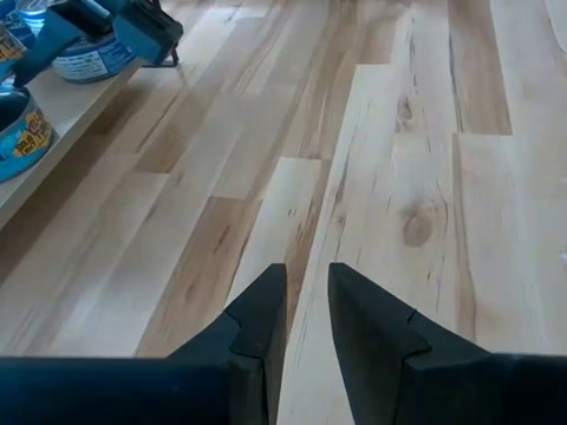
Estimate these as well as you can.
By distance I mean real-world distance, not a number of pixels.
Work out how far the point at column 18, row 31 is from the point at column 442, row 40. No need to be exact. Answer in a sentence.
It comes to 413 mm.

Which object lies further away from the lens, the point at column 264, row 57 or the point at column 476, row 121? Answer in a sentence.
That's the point at column 264, row 57.

How far does the point at column 476, row 121 sit from the point at column 259, row 325? No need to be exact. Tell me briefly.
Approximately 308 mm.

In this photo, does the point at column 18, row 31 lie less than 660 mm from the point the shot was taken from? Yes or no?
yes

Determine whether the point at column 259, row 325 is positioned farther from the camera than the point at column 53, row 242. Yes or no?
no

